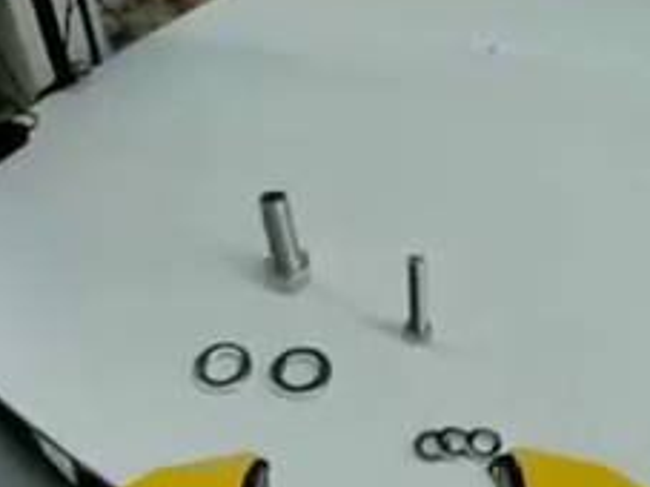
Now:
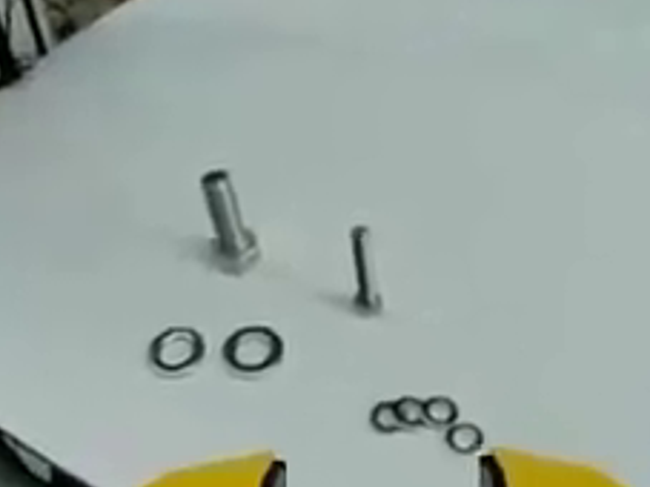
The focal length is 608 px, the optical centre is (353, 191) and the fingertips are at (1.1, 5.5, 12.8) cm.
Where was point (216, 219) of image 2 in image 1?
[271, 238]
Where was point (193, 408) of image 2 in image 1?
[236, 424]
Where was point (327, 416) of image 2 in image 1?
[371, 442]
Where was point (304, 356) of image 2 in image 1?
[352, 380]
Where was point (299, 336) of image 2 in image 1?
[347, 360]
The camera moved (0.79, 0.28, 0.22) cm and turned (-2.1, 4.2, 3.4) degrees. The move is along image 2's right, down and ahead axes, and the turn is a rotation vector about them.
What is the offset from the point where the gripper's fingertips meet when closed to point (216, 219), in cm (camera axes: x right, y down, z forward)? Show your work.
Same point in image 1: (271, 238)
Lens distortion: too large to triangulate
Estimated depth ≈ 37.6 cm
Right of the camera ≈ -8.7 cm
Down from the camera ≈ 1.7 cm
From the fingertips = (right, down, depth) - fingertips = (-8.7, 1.7, 37.6) - (1.1, 5.5, 12.8) = (-9.8, -3.8, 24.8) cm
Would the fingertips close on that exact spot? no
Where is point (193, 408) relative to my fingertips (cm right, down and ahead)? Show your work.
Same point in image 1: (236, 424)
Lens distortion: too large to triangulate
Estimated depth ≈ 31.2 cm
Right of the camera ≈ -8.9 cm
Down from the camera ≈ 12.0 cm
From the fingertips = (right, down, depth) - fingertips = (-8.9, 12.0, 31.2) - (1.1, 5.5, 12.8) = (-10.0, 6.5, 18.4) cm
Would the fingertips close on that exact spot? no
